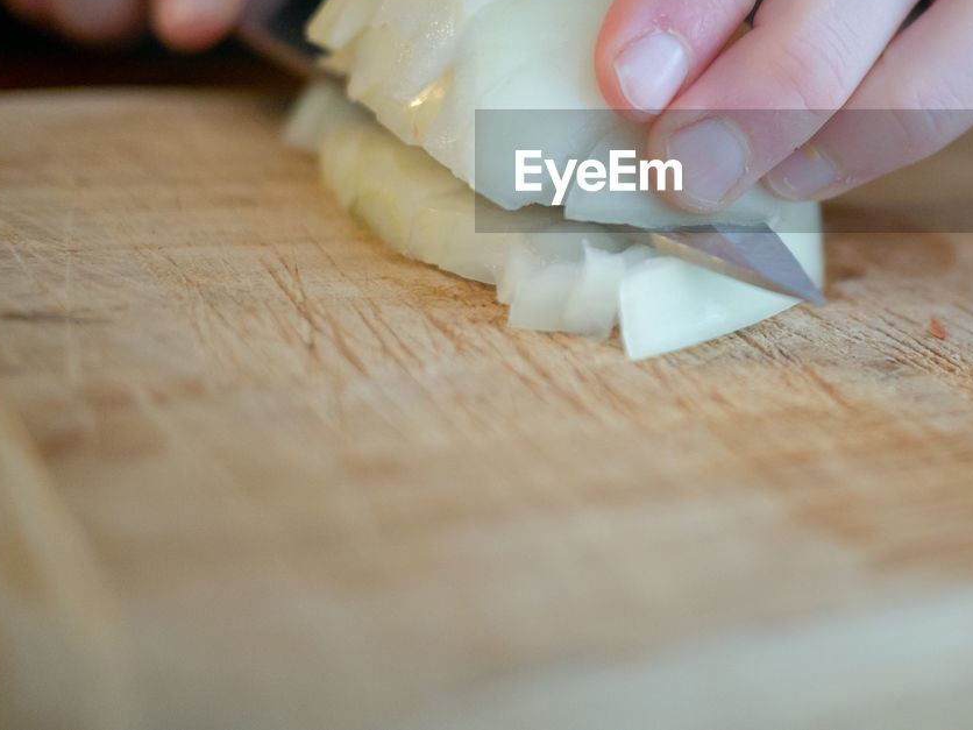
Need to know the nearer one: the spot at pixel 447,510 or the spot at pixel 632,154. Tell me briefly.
Closer: the spot at pixel 447,510
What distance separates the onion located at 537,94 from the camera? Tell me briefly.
Close to 8.8 inches.
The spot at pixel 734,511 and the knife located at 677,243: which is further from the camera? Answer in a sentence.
That's the knife located at 677,243.
